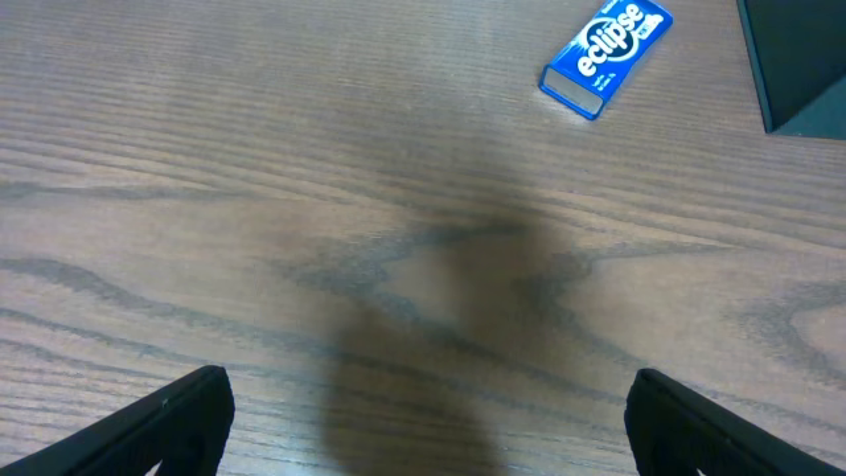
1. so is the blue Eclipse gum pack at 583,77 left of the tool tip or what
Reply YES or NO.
NO
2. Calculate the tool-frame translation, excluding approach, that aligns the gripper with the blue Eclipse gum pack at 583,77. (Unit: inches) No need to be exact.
3 right / 2 up
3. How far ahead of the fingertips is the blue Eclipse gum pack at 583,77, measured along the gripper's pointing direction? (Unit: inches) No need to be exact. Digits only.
7
